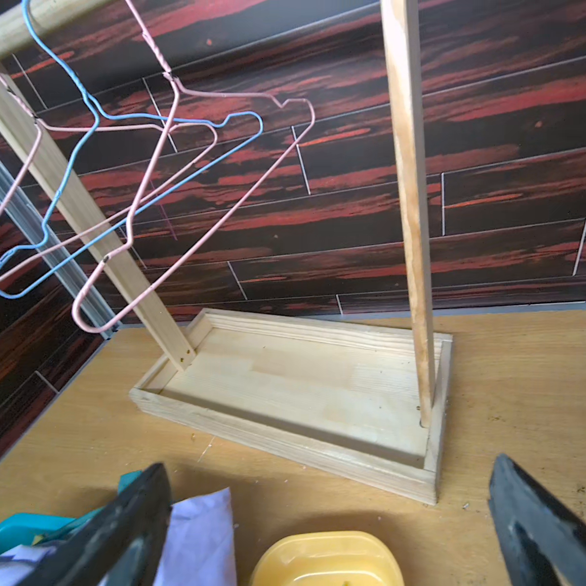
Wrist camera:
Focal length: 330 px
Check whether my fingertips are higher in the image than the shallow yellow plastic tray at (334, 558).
Yes.
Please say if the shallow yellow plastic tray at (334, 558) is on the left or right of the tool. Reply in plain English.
Hmm, right.
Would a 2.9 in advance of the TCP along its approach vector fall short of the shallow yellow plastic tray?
Yes
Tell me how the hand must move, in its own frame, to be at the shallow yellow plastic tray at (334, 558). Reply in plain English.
It's 0.4 in right, 13.2 in down and 5.7 in forward in the gripper's frame.
